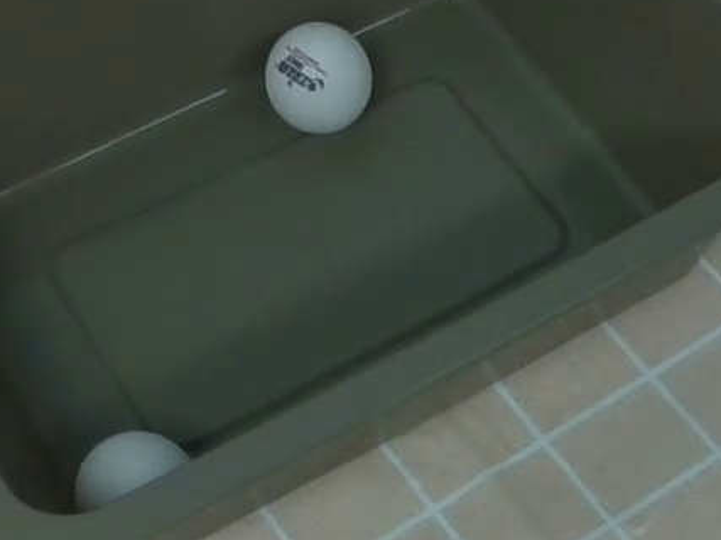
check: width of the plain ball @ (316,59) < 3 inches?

yes

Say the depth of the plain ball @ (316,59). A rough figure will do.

22 inches

